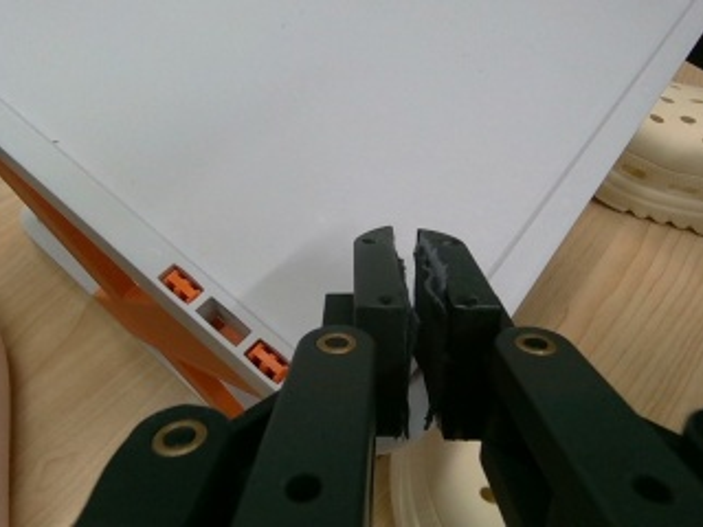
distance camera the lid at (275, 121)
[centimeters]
13.5 cm
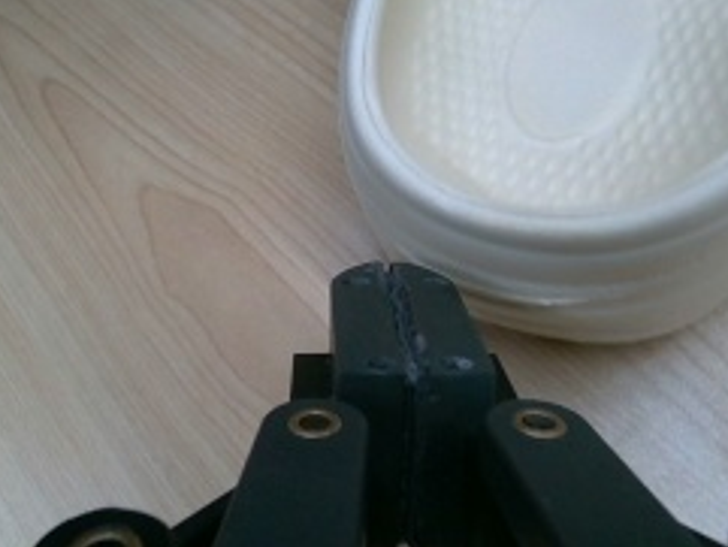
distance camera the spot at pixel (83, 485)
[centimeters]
14.4 cm
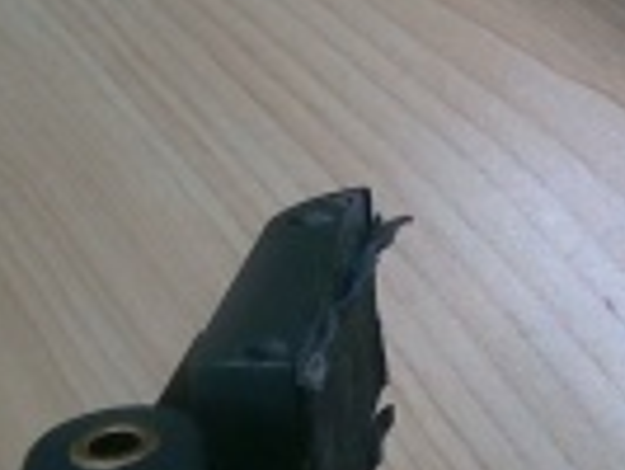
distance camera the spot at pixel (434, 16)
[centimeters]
22.2 cm
